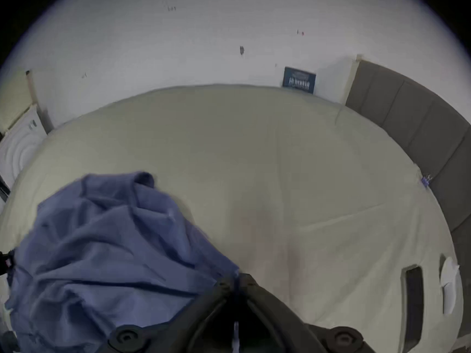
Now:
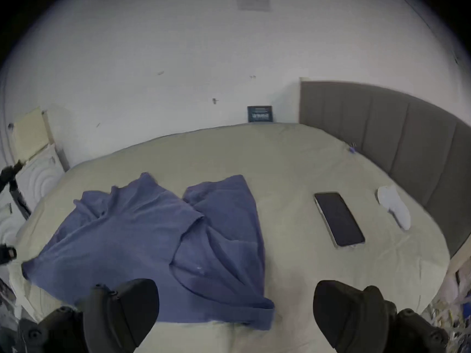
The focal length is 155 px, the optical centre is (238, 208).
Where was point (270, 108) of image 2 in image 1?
[313, 76]
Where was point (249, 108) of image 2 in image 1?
[287, 69]
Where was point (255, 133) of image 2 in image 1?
[302, 108]
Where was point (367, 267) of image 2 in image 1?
out of view
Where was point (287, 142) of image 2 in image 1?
[354, 140]
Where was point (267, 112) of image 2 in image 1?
[309, 80]
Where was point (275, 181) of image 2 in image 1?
[361, 237]
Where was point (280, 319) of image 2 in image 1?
out of view
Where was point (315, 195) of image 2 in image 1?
[401, 276]
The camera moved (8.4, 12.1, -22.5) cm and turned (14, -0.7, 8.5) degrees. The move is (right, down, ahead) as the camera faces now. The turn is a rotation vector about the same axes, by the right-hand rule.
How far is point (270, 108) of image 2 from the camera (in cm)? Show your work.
Same point in image 1: (313, 76)
Lens distortion: too large to triangulate
Depth ≈ 93.6 cm
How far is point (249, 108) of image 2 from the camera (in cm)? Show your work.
Same point in image 1: (287, 69)
Lens distortion: too large to triangulate
Depth ≈ 93.0 cm
